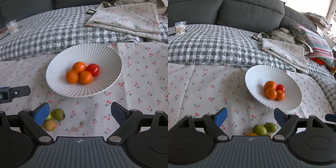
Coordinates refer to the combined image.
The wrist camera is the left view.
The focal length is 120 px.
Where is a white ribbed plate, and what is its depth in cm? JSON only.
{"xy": [96, 51], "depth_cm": 38.0}
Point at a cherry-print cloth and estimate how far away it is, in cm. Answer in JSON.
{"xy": [152, 76], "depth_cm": 28.8}
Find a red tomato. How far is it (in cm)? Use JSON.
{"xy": [93, 69], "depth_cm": 32.1}
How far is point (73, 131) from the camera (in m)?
0.242
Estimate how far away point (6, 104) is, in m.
0.338
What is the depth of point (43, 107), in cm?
10.9
